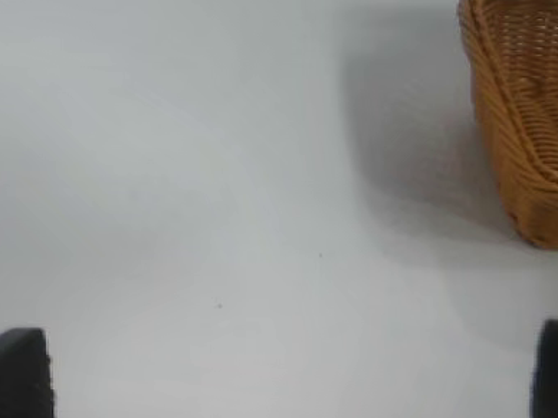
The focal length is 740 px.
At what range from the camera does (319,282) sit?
436mm

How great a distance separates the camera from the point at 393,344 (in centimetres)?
41.1

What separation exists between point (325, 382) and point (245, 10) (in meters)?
0.328

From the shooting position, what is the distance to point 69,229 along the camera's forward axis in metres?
0.454

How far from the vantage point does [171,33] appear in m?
0.576

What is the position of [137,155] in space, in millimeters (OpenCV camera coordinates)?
(-93, -35, 495)

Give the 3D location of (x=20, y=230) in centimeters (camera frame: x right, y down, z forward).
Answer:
(-15.5, 1.3, 45.2)

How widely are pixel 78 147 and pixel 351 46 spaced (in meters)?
0.221

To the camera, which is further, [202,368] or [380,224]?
[380,224]

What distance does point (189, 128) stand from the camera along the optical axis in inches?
20.18

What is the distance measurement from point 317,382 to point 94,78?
28.2 centimetres

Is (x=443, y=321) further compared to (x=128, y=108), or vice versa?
(x=128, y=108)

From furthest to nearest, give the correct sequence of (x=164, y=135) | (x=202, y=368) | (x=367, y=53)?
(x=367, y=53) → (x=164, y=135) → (x=202, y=368)

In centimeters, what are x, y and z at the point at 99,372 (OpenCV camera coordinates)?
(-9.4, 8.6, 39.4)

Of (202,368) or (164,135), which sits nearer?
(202,368)

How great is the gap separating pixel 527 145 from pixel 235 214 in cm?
17.9

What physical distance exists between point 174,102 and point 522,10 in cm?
24.5

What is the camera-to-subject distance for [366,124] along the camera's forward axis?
523 mm

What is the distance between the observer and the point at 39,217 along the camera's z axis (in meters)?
0.459

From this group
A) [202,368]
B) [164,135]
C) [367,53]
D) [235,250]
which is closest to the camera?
[202,368]

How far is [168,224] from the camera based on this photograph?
0.459 m

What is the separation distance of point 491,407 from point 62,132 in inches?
12.68

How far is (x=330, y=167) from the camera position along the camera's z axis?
19.50 inches
